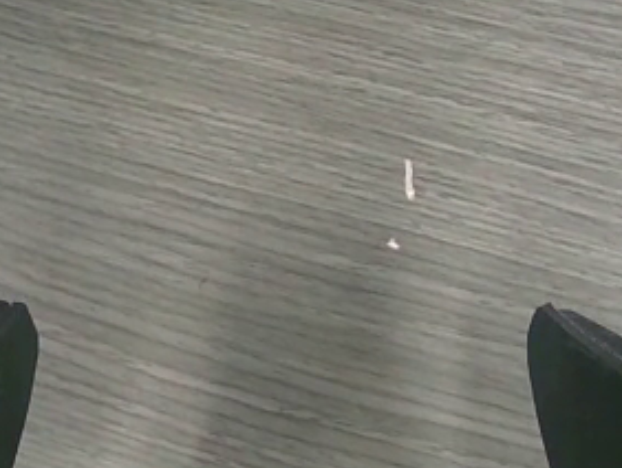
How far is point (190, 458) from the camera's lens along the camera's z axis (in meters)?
0.211

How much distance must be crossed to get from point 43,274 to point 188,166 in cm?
4.7

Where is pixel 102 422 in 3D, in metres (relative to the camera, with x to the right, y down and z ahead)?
(-0.052, 0.047, 0.214)

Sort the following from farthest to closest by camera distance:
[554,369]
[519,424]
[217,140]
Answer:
[217,140] → [519,424] → [554,369]

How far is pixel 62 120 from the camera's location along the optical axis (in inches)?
9.23

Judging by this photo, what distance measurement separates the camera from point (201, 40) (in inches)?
9.35

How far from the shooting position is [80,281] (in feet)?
0.732

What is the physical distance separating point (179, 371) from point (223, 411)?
15mm

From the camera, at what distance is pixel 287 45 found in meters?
0.235

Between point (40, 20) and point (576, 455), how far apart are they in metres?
0.187

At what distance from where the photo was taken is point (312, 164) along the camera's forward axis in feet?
0.743

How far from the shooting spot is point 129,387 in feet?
0.707

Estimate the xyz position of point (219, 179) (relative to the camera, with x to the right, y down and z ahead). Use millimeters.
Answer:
(-24, -14, 227)

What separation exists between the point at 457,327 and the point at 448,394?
1.6 centimetres

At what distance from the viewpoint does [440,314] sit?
0.215 metres

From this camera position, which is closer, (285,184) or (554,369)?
(554,369)

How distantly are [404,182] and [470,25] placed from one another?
48 mm

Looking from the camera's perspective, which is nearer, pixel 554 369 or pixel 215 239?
pixel 554 369

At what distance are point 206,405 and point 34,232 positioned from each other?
0.065 meters

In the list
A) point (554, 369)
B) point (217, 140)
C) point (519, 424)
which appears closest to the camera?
point (554, 369)

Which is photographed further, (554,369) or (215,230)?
(215,230)

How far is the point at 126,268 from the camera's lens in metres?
0.223

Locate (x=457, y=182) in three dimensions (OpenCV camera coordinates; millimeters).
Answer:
(38, -13, 223)
